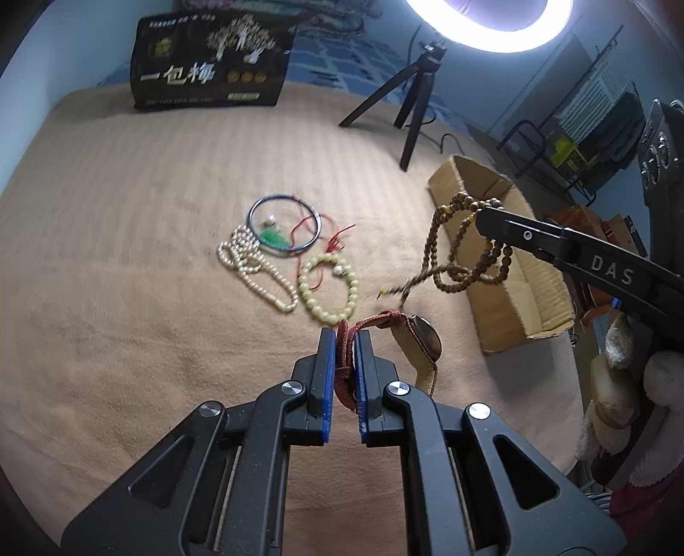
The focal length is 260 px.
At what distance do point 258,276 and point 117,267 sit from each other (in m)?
0.133

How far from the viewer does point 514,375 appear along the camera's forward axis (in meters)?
0.257

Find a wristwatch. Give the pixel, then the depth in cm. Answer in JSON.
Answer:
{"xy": [420, 342], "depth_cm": 13.4}

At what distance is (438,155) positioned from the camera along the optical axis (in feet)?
1.425

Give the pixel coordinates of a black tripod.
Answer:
(409, 103)

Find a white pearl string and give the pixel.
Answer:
(252, 260)

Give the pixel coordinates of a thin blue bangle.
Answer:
(286, 226)

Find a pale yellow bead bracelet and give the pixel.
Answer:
[328,288]

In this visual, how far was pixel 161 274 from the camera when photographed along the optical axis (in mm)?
181

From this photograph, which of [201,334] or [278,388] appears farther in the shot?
[201,334]

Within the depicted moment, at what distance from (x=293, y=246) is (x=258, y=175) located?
0.320 ft

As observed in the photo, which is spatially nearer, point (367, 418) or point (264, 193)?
point (367, 418)

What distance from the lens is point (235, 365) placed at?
0.569 feet

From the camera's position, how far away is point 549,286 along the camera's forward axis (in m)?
0.307

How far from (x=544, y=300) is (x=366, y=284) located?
29.3 cm

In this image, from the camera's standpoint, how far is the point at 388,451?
0.579 ft

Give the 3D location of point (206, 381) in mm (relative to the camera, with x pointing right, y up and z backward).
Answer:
(-99, -81, -160)

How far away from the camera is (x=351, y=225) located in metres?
0.273

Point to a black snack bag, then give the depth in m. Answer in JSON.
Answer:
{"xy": [211, 61], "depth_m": 0.242}

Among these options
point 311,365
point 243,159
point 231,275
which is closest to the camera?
point 311,365

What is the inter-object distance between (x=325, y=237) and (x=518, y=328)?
0.211 meters

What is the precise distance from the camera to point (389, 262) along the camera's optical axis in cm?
26.8

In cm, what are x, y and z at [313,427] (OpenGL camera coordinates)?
(-0.9, -4.6, -6.8)
